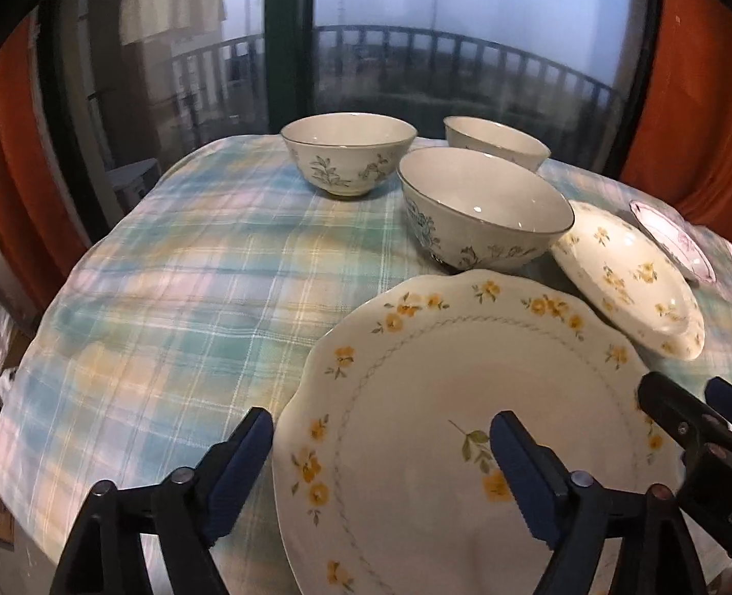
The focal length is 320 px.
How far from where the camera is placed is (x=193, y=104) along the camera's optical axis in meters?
0.70

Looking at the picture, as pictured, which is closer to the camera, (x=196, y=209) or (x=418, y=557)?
(x=418, y=557)

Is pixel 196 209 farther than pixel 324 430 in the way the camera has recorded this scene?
Yes

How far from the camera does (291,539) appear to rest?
82 mm

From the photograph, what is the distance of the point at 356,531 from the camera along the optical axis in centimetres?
10.2

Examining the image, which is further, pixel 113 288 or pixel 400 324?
pixel 113 288

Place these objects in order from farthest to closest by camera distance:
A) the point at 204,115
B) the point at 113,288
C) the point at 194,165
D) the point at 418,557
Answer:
the point at 204,115 → the point at 194,165 → the point at 113,288 → the point at 418,557

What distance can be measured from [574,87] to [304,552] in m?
0.81

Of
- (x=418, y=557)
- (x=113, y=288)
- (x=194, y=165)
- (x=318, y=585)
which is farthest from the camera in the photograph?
(x=194, y=165)

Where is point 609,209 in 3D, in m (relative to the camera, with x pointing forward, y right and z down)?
(0.357, 0.361, -0.142)

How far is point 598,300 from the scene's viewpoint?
17.1cm

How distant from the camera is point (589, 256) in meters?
0.25

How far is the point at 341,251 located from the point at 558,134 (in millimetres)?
644

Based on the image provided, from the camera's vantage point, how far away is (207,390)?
0.16 m

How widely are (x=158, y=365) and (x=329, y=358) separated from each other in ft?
0.40

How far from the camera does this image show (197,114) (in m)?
0.72

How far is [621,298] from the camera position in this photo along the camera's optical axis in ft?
0.70

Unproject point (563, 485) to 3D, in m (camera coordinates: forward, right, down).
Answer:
(0.060, 0.052, 0.048)

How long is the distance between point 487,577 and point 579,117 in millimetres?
796

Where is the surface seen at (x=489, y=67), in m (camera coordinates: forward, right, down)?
(0.478, 0.239, -0.475)

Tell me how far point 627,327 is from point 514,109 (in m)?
0.58

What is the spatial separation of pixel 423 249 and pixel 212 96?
2.754 feet

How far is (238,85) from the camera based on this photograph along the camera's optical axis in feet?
2.17
